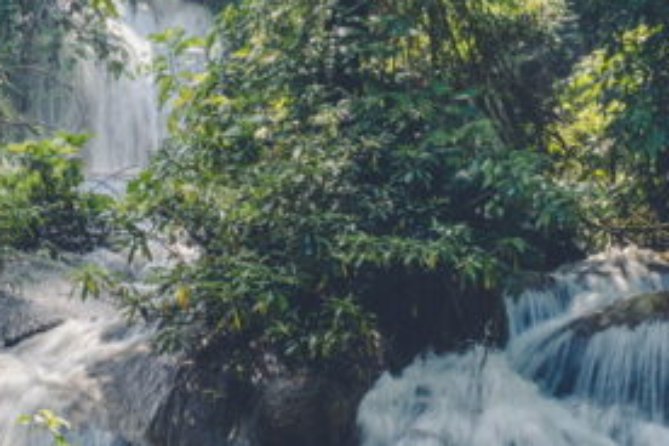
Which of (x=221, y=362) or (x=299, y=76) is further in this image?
(x=299, y=76)

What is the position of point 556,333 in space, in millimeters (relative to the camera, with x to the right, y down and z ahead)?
(1893, 940, 7903)

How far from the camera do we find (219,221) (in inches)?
294

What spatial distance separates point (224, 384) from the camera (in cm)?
693

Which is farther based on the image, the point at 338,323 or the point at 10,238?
the point at 10,238

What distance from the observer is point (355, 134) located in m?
7.87

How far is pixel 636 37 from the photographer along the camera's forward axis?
9.69m

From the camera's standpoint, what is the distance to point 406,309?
777cm

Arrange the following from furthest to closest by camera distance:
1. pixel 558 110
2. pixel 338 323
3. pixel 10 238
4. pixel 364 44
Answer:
1. pixel 558 110
2. pixel 10 238
3. pixel 364 44
4. pixel 338 323

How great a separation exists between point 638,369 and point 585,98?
379 centimetres

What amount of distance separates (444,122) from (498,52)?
3.02ft

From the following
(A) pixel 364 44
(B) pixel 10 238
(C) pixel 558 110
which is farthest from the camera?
(C) pixel 558 110

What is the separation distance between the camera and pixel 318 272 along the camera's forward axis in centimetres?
727

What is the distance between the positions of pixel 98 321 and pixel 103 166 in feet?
24.5

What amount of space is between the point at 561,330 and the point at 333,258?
219cm

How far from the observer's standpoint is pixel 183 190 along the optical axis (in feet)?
25.0

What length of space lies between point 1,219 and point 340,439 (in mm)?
4223

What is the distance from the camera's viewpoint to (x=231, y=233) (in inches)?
291

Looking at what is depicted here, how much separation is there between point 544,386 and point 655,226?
3.22 meters

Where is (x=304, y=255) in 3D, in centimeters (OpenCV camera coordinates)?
(-22, 25, 719)

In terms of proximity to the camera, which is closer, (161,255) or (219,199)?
(219,199)

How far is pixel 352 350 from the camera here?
23.2 ft

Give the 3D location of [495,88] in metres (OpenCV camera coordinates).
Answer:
(1.48, -1.23, 8.55)
